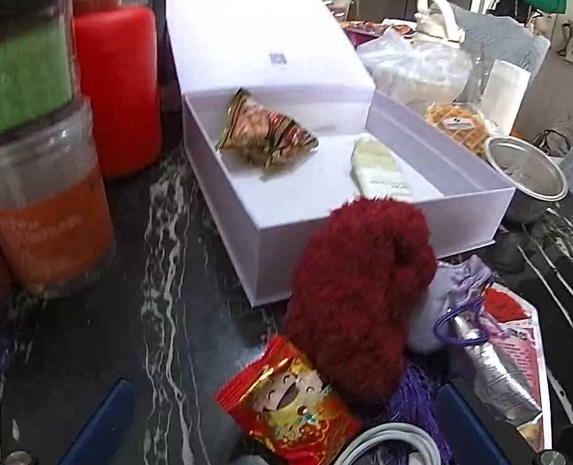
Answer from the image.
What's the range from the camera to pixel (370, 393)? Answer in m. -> about 0.154 metres
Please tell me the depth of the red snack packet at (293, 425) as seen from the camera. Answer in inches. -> about 5.6 inches
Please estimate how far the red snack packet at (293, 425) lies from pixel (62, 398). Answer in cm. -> about 12.5 centimetres
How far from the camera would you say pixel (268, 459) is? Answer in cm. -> about 15.5 centimetres
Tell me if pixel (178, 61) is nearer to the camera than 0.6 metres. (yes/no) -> yes
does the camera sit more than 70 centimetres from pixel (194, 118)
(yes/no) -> no
